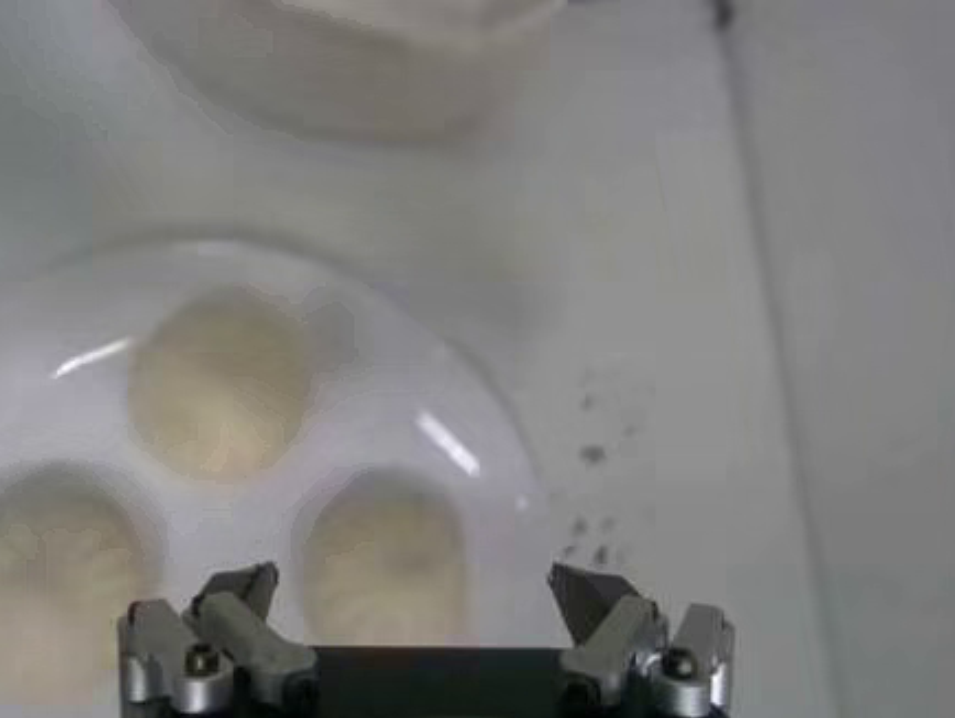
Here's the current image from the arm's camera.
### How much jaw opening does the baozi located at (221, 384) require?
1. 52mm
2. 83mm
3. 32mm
2

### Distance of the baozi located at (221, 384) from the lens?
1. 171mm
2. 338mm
2

